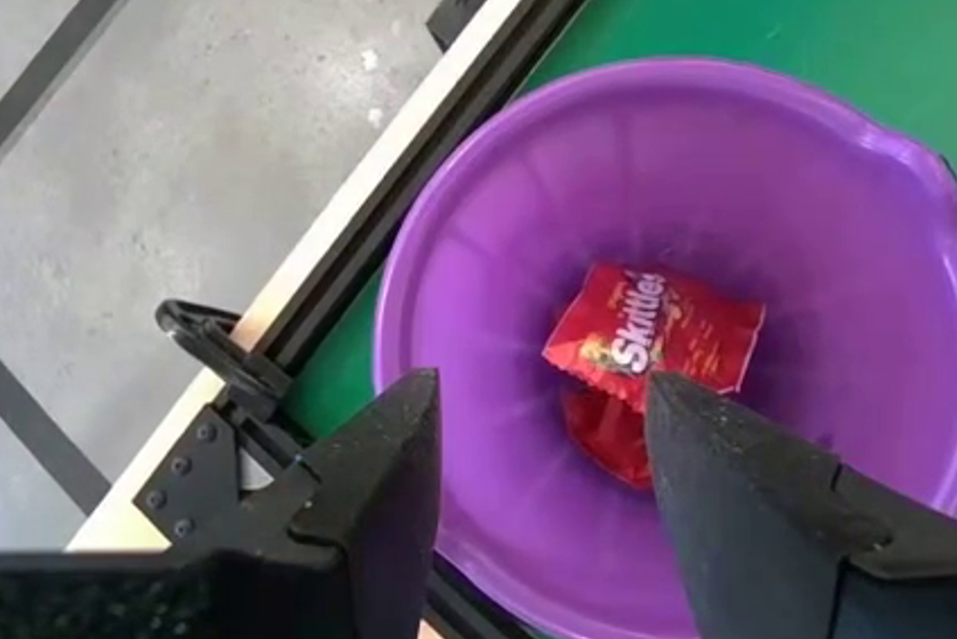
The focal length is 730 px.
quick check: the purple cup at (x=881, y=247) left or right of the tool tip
Easy: right.
